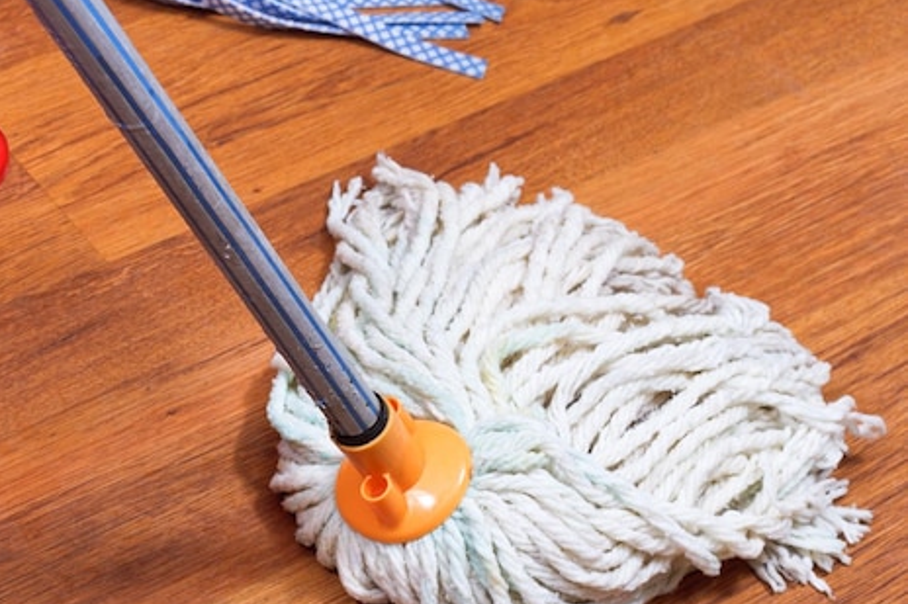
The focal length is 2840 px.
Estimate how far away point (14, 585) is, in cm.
128.7
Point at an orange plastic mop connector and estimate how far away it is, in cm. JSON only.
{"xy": [404, 477], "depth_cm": 125.2}
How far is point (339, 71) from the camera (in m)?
1.535
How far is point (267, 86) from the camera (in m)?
1.525
